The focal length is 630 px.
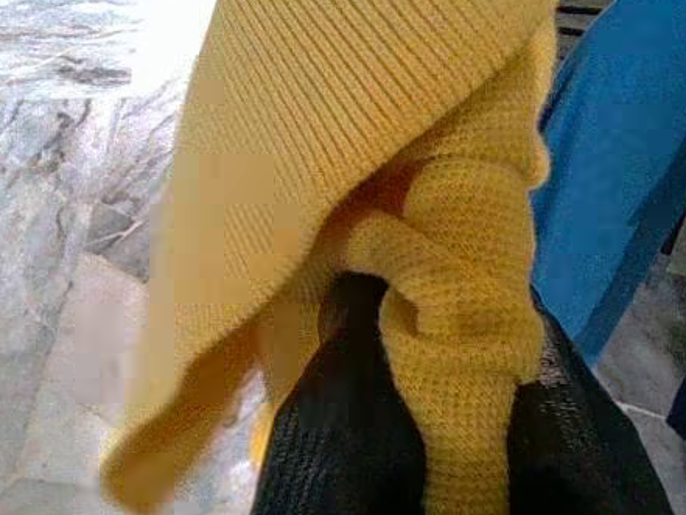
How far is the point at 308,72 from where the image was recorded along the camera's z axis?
7.0 centimetres

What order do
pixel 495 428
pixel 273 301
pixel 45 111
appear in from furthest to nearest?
pixel 45 111 → pixel 273 301 → pixel 495 428

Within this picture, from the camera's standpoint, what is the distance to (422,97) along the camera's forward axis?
64 mm

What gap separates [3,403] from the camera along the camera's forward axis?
90.0 cm

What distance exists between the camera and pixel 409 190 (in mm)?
68

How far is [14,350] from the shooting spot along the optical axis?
956 mm

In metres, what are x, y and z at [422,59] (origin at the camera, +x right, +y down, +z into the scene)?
(0.008, -0.020, 0.064)

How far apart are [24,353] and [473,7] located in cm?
102.6

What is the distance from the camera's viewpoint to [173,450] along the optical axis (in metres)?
0.12

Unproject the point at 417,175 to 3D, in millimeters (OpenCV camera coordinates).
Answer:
(8, -9, 68)

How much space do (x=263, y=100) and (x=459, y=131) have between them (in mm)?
24

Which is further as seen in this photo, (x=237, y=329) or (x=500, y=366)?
(x=237, y=329)

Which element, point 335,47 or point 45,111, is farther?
point 45,111

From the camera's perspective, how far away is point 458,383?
6.0 cm

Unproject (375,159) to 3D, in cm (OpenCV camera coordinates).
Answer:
(0.3, -1.0, 6.6)

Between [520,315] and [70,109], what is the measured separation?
1.44m

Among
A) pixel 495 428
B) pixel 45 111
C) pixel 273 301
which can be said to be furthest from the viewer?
pixel 45 111

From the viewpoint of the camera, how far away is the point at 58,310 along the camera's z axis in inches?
39.46

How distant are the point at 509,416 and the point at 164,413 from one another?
0.07m

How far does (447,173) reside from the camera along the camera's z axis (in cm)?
6.6

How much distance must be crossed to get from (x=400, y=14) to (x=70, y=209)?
1.19 meters

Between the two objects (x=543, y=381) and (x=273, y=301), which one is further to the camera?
(x=273, y=301)
